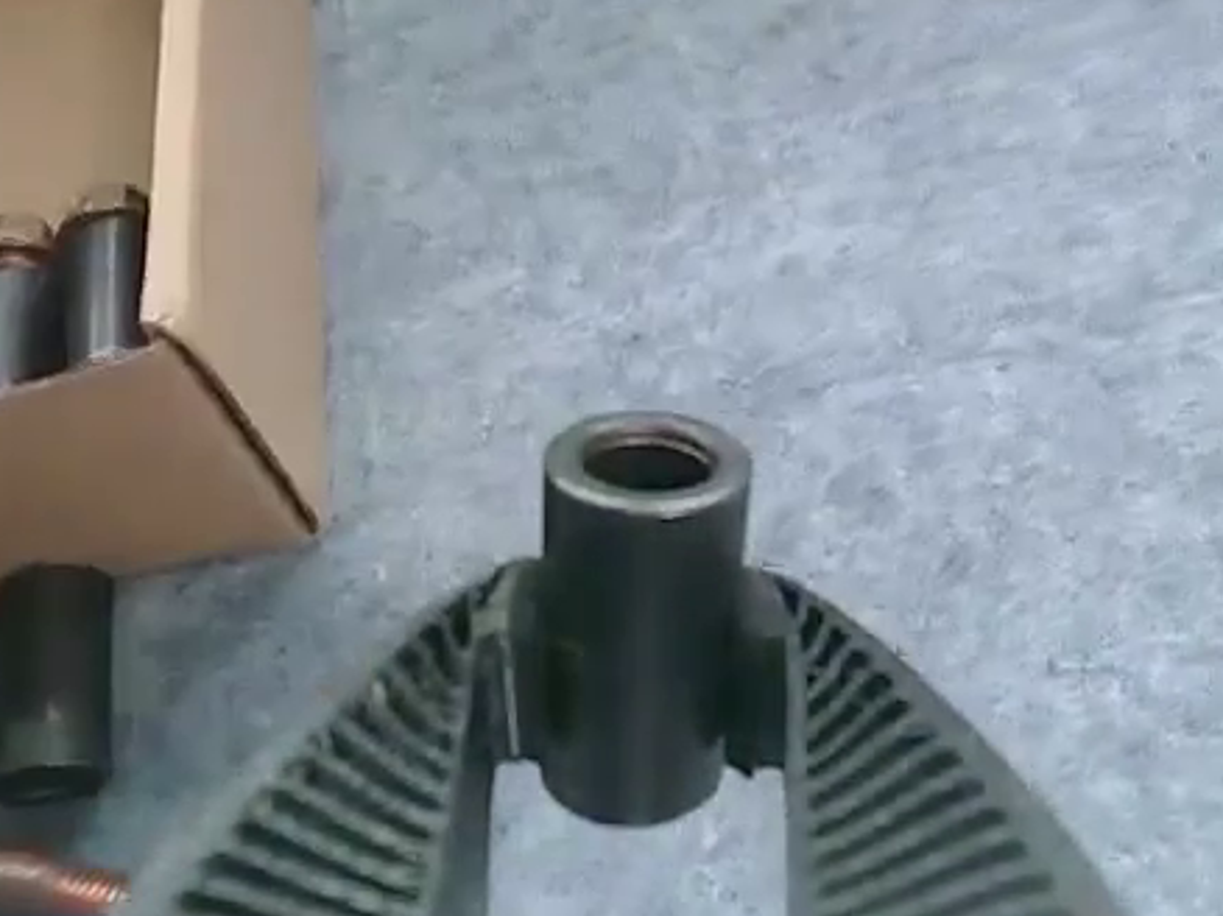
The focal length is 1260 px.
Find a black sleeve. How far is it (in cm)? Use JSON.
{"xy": [646, 537], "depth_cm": 10.7}
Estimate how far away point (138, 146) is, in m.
0.281
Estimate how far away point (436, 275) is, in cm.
26.1
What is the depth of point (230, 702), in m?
0.211
